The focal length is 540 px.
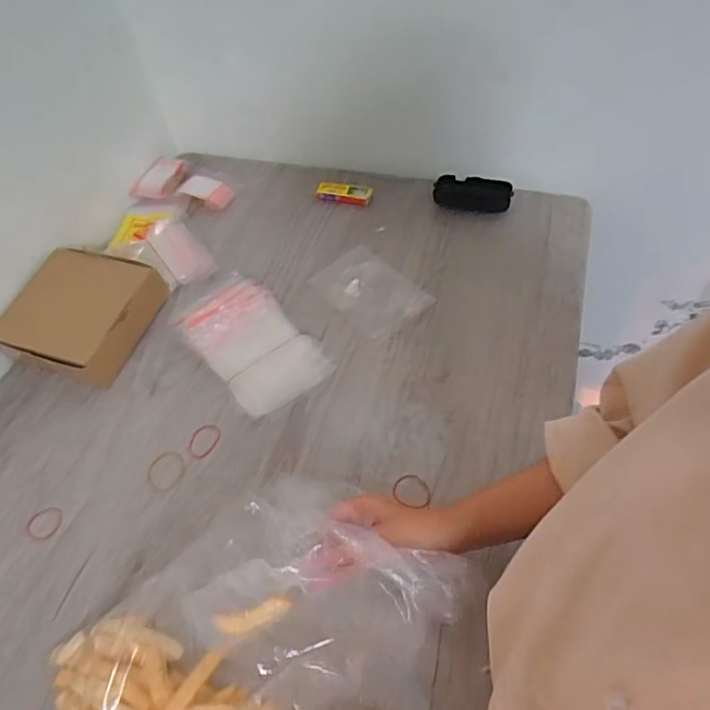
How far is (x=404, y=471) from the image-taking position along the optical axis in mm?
570

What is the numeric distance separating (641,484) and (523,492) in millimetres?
167

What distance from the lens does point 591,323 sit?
41.75 inches

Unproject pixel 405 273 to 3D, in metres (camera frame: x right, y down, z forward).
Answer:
(0.069, -0.111, 0.738)

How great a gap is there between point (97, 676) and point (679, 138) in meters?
0.895

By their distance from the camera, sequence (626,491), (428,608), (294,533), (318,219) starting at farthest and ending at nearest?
1. (318,219)
2. (294,533)
3. (428,608)
4. (626,491)

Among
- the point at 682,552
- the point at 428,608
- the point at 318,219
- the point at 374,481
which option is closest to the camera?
the point at 682,552

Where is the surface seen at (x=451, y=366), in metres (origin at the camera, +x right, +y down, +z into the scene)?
(0.115, 0.014, 0.647)

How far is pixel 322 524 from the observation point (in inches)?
17.68

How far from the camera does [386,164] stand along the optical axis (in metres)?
0.839

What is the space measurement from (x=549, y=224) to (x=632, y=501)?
0.581m

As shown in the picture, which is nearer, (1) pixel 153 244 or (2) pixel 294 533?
(2) pixel 294 533

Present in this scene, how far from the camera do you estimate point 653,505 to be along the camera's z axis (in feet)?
0.815

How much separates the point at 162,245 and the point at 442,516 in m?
0.556

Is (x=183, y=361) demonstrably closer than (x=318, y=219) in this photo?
Yes

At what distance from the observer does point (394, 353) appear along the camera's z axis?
25.61 inches

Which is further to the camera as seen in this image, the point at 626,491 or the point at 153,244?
the point at 153,244

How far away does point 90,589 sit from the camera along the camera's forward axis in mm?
513

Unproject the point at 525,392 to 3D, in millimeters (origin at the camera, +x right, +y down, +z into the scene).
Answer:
(197, 44, 627)

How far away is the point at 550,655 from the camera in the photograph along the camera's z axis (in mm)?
288

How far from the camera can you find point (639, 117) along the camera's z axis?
686 millimetres

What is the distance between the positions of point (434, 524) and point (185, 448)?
30.5 cm

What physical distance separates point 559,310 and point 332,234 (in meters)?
0.335
